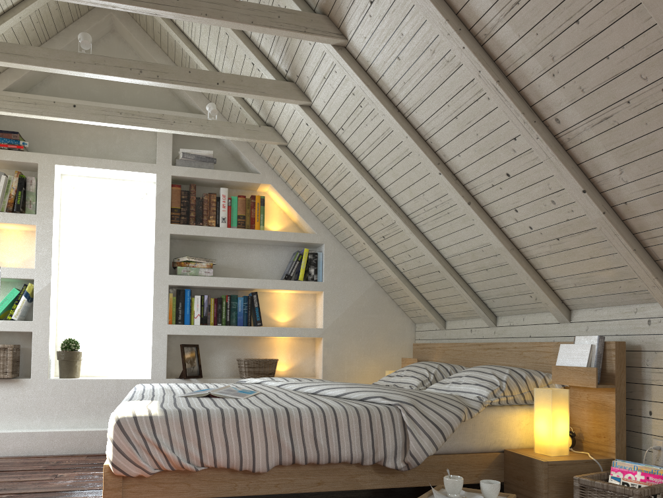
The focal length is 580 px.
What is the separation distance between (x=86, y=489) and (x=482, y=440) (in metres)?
1.79

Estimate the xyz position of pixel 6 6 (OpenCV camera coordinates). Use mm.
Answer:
(-1722, -1269, 3268)

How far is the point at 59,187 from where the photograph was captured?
3.83 meters

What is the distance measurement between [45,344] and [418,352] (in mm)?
2359

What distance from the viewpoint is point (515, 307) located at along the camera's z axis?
2.92 metres

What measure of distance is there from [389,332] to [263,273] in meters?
0.99

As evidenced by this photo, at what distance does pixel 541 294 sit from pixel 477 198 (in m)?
0.52

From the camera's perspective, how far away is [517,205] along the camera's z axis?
2339mm

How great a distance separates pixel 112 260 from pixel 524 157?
294 cm

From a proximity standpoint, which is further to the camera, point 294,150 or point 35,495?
point 294,150

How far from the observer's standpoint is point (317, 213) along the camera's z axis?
4.02 m

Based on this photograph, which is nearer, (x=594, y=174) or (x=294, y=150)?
(x=594, y=174)

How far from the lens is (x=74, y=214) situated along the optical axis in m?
3.94

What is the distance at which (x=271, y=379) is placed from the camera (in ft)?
10.2

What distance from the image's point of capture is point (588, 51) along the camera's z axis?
1653 mm

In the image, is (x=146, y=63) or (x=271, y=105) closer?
(x=146, y=63)

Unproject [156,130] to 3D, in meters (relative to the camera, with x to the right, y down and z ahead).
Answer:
(-0.99, -0.66, 3.38)

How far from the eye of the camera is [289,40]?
2.74 m

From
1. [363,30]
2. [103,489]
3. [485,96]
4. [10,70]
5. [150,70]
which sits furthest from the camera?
[10,70]

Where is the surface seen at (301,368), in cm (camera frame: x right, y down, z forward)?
(-22, 86, 410)

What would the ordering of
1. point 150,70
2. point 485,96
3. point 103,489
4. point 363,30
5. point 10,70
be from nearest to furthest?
1. point 103,489
2. point 485,96
3. point 363,30
4. point 150,70
5. point 10,70

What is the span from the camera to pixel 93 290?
3.96 metres

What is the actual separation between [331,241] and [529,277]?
1.78m
